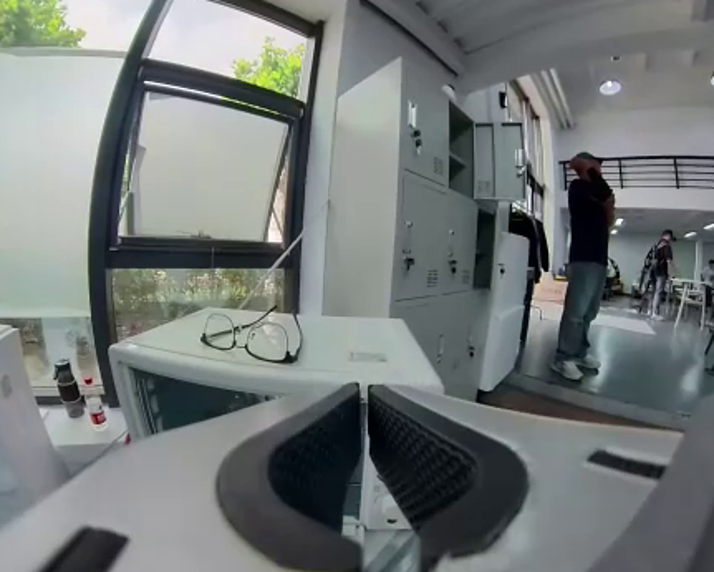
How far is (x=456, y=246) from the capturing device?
3.400 feet

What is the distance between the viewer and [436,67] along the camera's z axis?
1.48 meters

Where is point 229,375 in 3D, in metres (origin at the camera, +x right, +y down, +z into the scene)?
(-0.138, 0.099, 0.250)

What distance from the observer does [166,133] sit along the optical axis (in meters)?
0.91

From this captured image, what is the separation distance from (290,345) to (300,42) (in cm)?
183.8

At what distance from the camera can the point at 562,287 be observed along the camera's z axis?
379.1 centimetres

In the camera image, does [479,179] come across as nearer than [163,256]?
No

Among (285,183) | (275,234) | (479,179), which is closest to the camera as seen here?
(479,179)

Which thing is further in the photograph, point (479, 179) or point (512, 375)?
point (512, 375)

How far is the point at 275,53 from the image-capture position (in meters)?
1.08

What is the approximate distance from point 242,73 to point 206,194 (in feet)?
2.31

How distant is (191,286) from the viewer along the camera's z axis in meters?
1.10

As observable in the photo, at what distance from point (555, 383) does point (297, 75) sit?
8.740 ft

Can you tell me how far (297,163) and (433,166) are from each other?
0.74 metres

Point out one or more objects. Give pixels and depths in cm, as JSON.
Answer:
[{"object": "oven", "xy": [323, 344], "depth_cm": 34.4}]

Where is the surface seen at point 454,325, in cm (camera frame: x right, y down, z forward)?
(45.4, 19.0, 112.1)

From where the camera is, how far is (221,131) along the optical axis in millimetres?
1057

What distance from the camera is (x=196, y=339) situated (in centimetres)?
31.7
